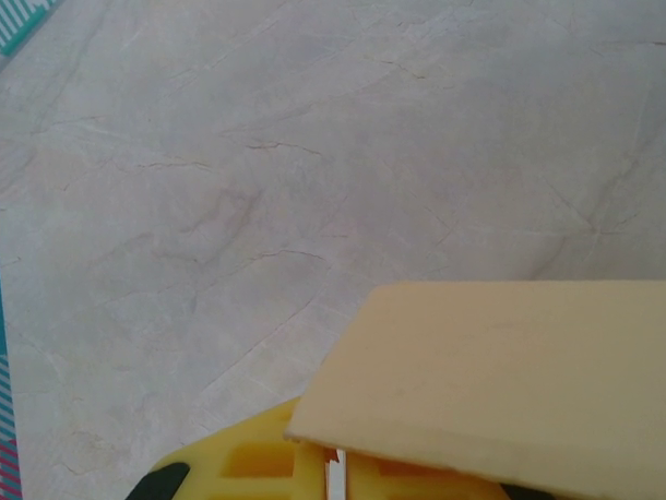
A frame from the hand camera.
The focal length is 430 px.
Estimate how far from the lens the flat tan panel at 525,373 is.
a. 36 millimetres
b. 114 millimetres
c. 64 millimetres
c. 64 millimetres

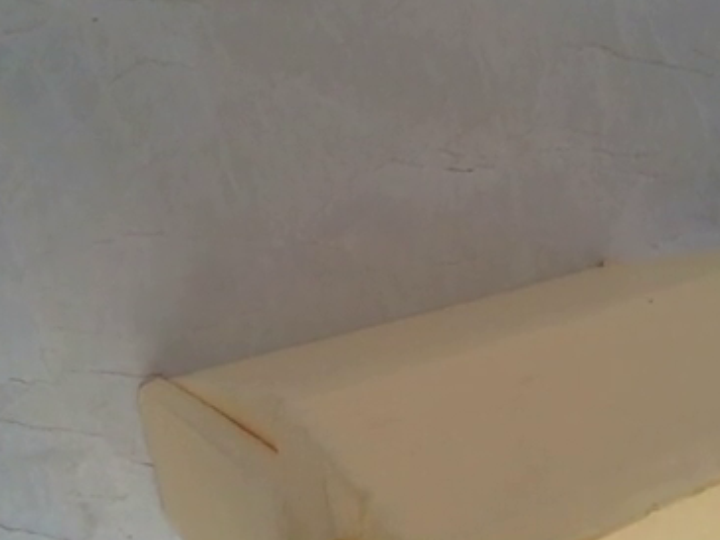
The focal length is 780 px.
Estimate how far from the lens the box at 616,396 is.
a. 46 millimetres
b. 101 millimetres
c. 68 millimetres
b. 101 millimetres

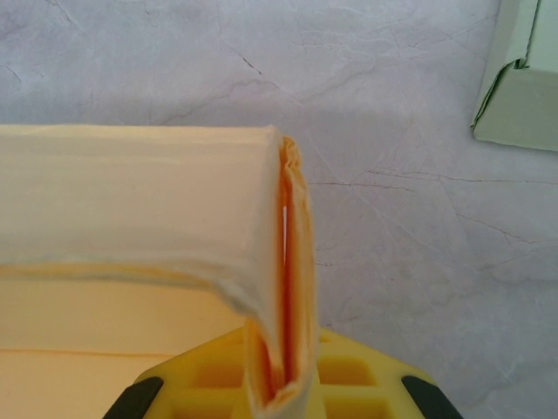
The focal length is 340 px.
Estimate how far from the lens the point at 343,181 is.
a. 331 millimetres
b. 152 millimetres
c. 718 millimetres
b. 152 millimetres

